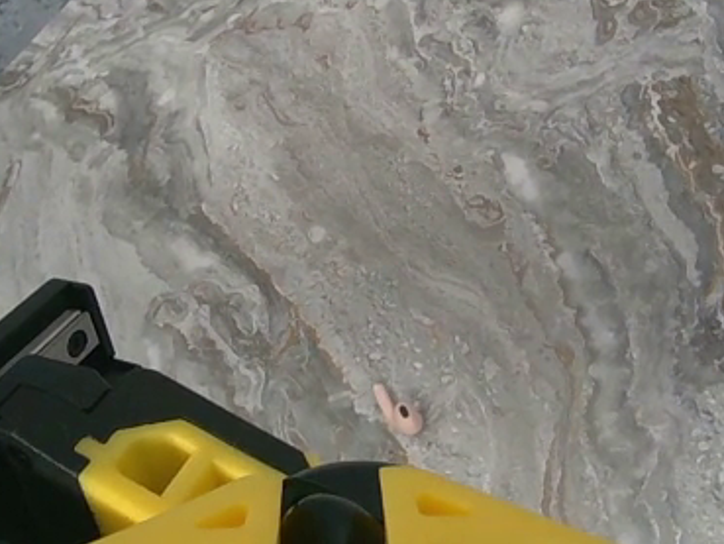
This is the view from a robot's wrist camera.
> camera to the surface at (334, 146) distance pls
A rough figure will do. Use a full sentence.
The surface at (334, 146) appears at a camera distance of 45 cm.
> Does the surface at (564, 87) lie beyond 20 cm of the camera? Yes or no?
Yes.
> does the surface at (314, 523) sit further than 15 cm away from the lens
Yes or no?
No.
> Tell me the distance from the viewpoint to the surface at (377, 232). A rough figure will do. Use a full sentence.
The distance from the camera to the surface at (377, 232) comes out to 42 cm.
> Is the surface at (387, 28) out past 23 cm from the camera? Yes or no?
Yes.
